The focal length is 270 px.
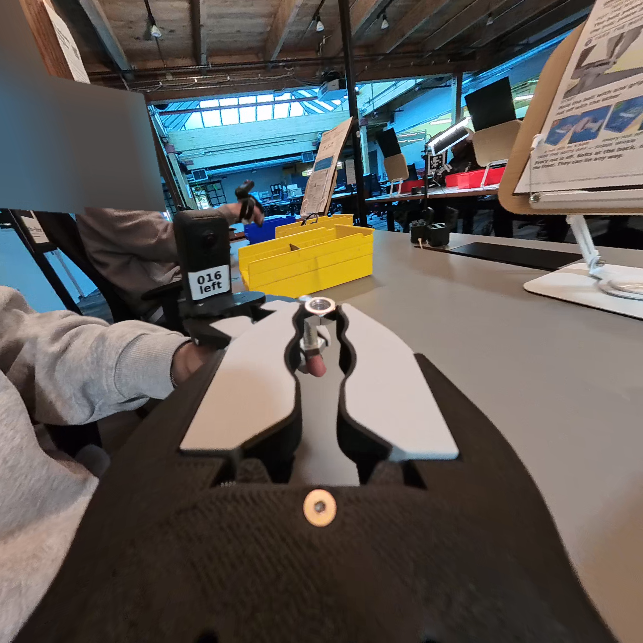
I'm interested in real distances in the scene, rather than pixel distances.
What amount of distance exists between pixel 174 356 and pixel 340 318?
23.8 cm

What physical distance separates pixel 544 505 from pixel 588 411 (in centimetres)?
24.8

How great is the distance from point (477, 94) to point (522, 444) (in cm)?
220.4

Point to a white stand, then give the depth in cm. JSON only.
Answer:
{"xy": [584, 289], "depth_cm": 39.9}

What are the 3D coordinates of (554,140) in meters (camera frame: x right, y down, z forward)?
(0.307, -0.238, 0.356)

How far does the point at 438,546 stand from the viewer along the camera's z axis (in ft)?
0.151

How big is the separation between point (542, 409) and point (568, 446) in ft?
0.124

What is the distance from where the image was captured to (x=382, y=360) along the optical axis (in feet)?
0.304

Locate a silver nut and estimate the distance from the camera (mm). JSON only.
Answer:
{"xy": [319, 306], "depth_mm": 143}

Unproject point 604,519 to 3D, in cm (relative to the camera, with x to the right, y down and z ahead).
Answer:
(16.9, 11.8, 16.1)

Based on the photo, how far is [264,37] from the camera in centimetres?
450.2

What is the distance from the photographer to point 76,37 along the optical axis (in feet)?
11.791

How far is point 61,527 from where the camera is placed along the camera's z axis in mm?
195

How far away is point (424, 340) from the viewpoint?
0.361 m

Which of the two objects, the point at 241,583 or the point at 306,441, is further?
the point at 306,441

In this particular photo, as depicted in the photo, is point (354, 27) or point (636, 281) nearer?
point (636, 281)

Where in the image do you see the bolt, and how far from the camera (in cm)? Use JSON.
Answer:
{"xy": [311, 339], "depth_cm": 16.8}

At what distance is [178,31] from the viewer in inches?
158.67

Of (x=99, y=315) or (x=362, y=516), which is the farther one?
(x=99, y=315)

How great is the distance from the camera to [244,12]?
12.766 ft
